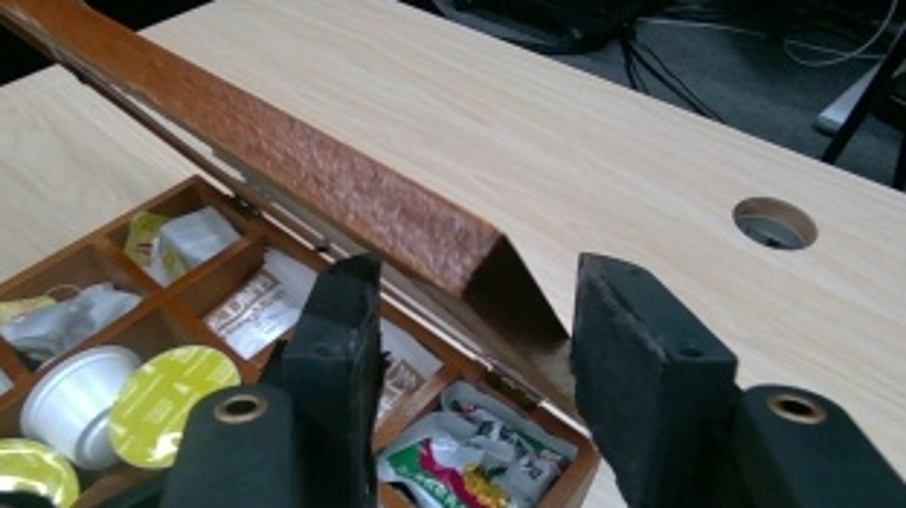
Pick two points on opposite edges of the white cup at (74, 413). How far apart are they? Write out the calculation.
Actual size ≈ 4.1 cm
Edge pixels: (65, 453), (88, 354)
Size in the image = √((88 − 65)² + (453 − 354)²) = 102 px
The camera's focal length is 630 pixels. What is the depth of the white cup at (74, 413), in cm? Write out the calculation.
Distance = focal length × actual size ÷ size in the image = 630 × 4.1 ÷ 102 = 25.3 cm
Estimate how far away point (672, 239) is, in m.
0.385
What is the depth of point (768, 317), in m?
0.342
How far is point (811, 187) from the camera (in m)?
0.417
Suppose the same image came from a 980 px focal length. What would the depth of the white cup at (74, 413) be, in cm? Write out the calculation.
Distance = focal length × actual size ÷ size in the image = 980 × 4.1 ÷ 102 = 39.4 cm
